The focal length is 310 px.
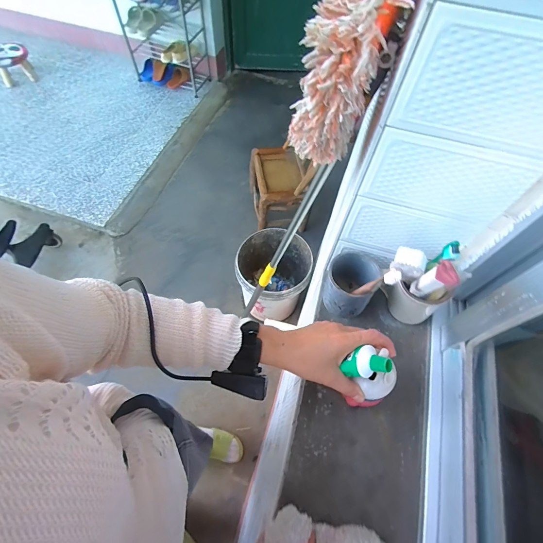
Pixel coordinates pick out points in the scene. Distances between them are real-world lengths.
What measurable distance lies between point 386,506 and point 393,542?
0.035m

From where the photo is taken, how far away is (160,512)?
0.355 m

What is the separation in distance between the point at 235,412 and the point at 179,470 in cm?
93.6

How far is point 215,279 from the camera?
5.157 feet

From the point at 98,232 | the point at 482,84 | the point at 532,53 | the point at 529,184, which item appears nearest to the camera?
the point at 532,53

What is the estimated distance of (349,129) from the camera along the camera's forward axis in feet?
1.107

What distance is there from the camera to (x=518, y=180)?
325mm

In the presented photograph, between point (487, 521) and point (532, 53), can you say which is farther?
point (487, 521)

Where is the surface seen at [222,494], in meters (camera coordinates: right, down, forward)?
(-0.187, 0.854, 1.171)

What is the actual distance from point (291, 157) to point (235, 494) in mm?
1568

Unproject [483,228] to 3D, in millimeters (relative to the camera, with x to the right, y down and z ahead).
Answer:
(270, -55, 388)

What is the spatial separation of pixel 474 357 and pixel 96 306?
1.514 ft

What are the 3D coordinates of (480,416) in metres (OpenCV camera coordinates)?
(0.262, 0.182, 0.383)

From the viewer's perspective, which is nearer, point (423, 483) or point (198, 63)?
point (423, 483)

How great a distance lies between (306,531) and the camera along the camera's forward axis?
14.00 inches

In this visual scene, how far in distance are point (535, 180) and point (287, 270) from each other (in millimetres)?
1226

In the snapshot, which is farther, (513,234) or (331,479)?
(331,479)

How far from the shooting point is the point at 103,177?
2.037m

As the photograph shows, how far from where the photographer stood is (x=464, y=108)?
276mm

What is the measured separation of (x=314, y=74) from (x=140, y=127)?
2376mm

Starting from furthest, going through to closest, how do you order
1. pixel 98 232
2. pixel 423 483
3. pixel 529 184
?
pixel 98 232
pixel 423 483
pixel 529 184

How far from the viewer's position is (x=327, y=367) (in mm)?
364

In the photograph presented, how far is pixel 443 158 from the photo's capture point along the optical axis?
0.327 metres
